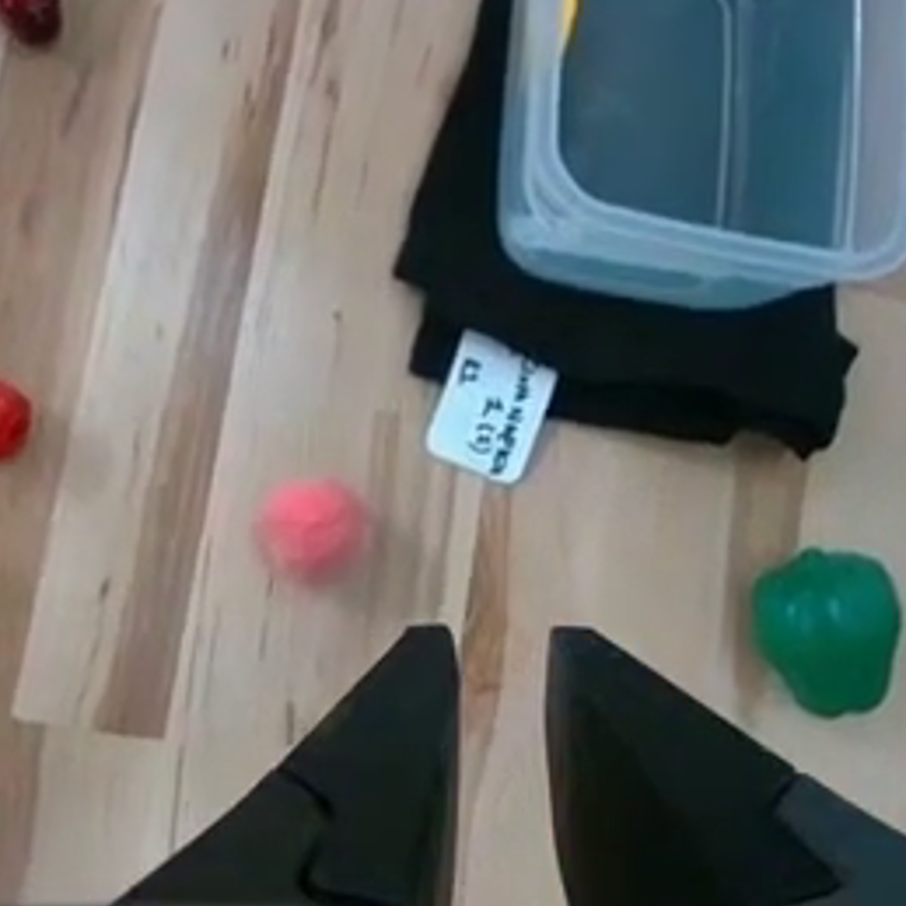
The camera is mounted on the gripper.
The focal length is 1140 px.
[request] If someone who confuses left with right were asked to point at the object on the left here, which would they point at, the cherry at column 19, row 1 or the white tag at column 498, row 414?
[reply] the white tag
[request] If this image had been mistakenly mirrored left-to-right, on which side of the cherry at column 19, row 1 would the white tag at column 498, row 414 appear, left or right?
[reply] left
